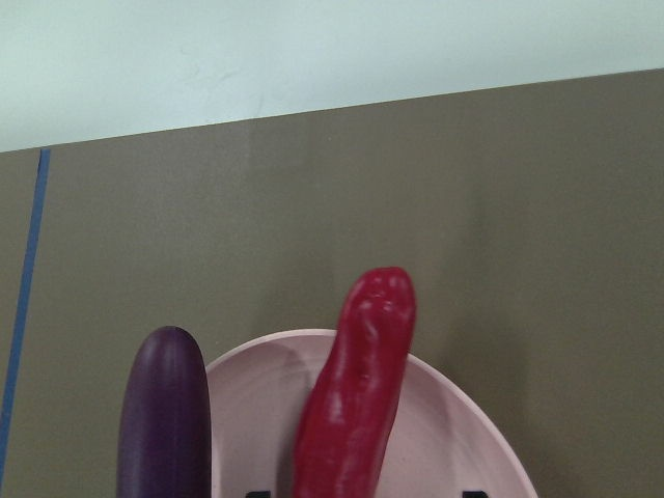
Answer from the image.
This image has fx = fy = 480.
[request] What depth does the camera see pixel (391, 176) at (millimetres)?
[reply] Roughly 263 millimetres from the viewpoint.
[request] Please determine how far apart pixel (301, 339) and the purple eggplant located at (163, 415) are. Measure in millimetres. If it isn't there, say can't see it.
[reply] ~70 millimetres
